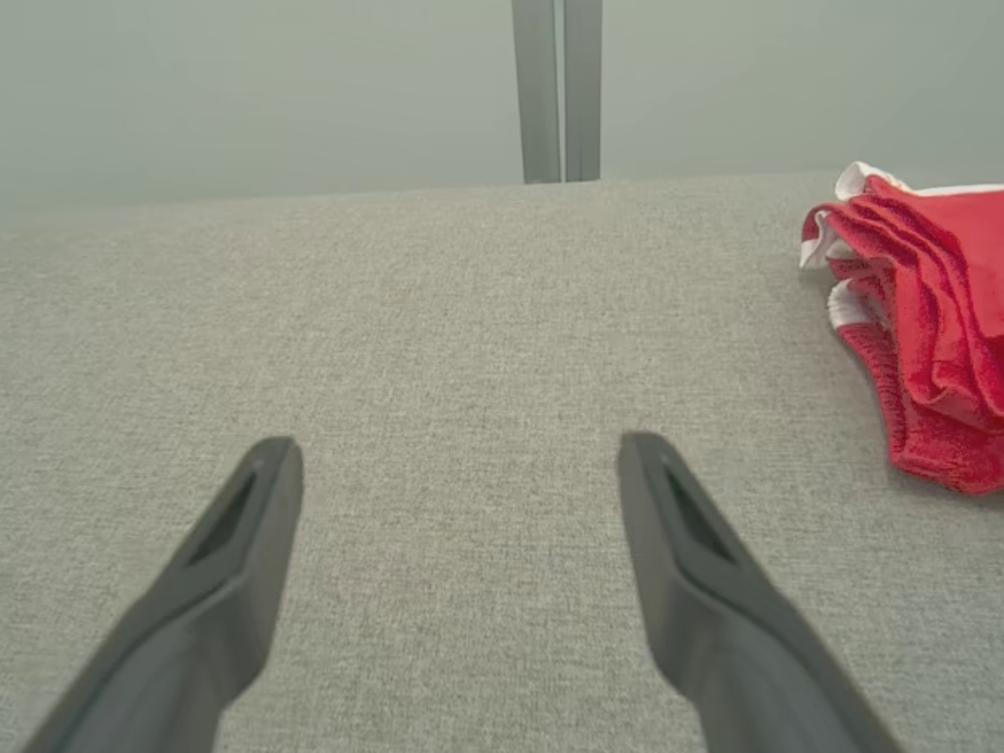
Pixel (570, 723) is 0 inches above the table.
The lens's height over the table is 8 inches.
